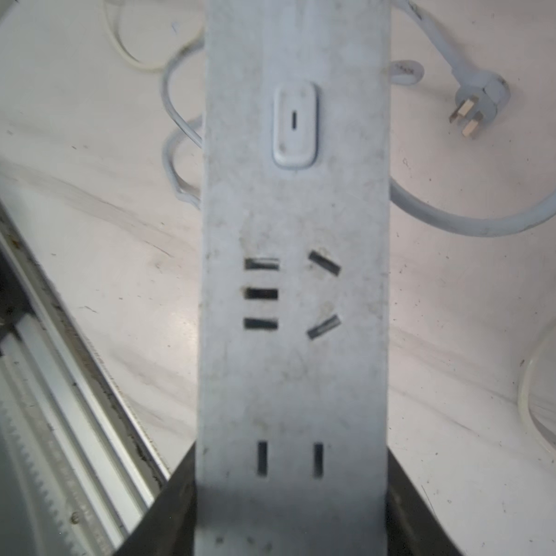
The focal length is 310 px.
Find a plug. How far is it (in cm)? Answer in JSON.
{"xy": [482, 95], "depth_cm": 26.2}
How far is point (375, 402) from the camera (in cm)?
7.7
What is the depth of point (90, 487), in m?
0.308
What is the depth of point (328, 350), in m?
0.077
